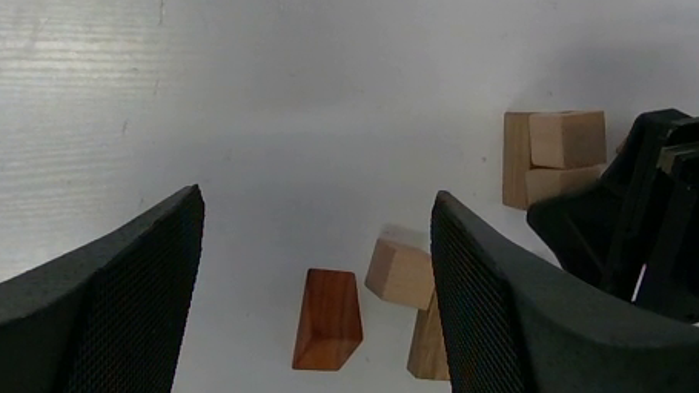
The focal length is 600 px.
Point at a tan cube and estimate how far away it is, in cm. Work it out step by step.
Location: (566, 138)
Endpoints: (531, 142), (604, 138)
Apparent span = sqrt((604 - 531)^2 + (142 - 138)^2) = 73 px
Actual span ≈ 4.0 cm
Distance = focal length * actual span / apparent span = 600 * 4.0 / 73 = 32.9 cm
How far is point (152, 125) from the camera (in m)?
0.323
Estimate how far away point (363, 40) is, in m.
0.356
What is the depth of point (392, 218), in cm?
36.5
